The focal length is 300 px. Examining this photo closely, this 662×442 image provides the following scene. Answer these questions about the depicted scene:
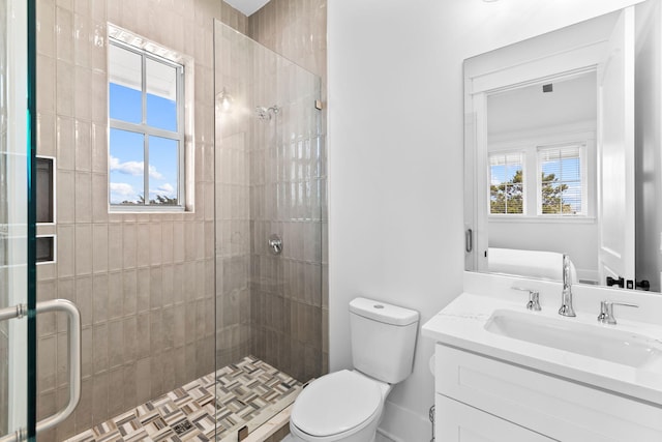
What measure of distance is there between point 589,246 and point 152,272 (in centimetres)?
231

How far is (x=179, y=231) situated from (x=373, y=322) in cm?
145

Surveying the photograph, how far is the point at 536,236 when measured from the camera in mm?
1260

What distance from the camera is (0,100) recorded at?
0.50m

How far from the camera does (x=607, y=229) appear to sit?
1.11 m

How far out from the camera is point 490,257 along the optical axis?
1.36 m

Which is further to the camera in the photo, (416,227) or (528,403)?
(416,227)

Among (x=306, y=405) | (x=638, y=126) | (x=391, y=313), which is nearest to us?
(x=638, y=126)

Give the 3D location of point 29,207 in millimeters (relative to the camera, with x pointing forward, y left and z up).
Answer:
(477, 480, 21)

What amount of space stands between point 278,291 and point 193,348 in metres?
0.91

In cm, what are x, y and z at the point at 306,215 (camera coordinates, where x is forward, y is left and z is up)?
(190, 15, 3)

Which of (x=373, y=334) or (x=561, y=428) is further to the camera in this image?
(x=373, y=334)

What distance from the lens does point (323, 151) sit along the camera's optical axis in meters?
1.97

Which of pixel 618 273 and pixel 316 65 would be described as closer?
pixel 618 273

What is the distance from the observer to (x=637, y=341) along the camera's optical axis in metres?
0.93

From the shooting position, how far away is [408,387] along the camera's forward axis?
161 centimetres

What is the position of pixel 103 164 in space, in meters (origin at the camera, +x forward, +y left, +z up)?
(1.74, 1.31, 0.33)

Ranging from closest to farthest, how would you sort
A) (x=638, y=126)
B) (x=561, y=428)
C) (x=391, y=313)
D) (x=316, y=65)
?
(x=561, y=428), (x=638, y=126), (x=391, y=313), (x=316, y=65)

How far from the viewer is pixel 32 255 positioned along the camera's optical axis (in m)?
0.47

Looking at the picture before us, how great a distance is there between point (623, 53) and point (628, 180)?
45 cm

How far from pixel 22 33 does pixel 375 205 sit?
1474 mm

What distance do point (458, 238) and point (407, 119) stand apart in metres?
0.67

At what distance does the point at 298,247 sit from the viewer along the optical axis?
186cm
